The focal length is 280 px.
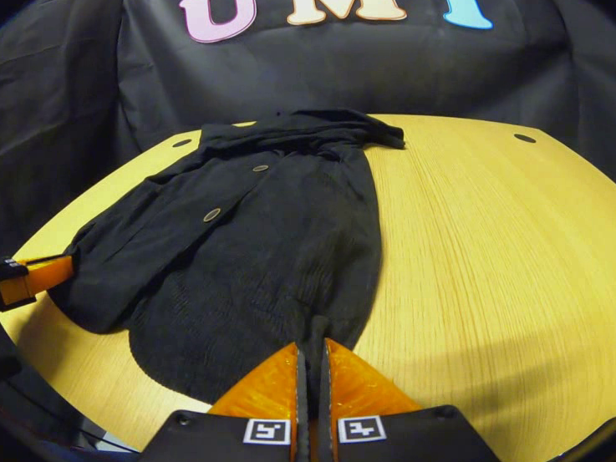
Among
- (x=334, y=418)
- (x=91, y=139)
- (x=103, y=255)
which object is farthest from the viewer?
(x=91, y=139)

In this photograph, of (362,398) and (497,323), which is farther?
(497,323)

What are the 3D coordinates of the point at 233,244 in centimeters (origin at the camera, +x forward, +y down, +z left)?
(22.9, 1.2, 6.3)

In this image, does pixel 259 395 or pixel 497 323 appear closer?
pixel 259 395

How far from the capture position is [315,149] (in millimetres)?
379

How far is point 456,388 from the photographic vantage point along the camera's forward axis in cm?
10.9

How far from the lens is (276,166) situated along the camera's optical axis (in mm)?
347

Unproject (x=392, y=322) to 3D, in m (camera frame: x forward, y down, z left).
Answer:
(0.154, 0.062, -0.052)

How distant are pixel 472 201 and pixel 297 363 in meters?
0.248

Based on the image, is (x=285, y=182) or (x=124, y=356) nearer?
(x=124, y=356)

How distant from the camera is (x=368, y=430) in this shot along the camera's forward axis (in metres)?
0.060

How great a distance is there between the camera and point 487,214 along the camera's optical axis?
231 millimetres

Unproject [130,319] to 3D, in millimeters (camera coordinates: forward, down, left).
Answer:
(171, 75, 138)

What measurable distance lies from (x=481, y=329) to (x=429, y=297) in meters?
0.045

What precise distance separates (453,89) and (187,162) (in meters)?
0.764

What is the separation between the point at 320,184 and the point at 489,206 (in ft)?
0.597

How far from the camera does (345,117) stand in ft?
1.337

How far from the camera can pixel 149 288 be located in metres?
0.196

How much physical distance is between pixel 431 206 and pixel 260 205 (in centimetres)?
17.1

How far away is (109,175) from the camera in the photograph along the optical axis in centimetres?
53.1

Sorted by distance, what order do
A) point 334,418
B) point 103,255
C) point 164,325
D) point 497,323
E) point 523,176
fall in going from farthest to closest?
1. point 523,176
2. point 103,255
3. point 164,325
4. point 497,323
5. point 334,418

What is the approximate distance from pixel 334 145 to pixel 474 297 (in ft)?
0.945

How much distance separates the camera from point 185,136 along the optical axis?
0.694 meters
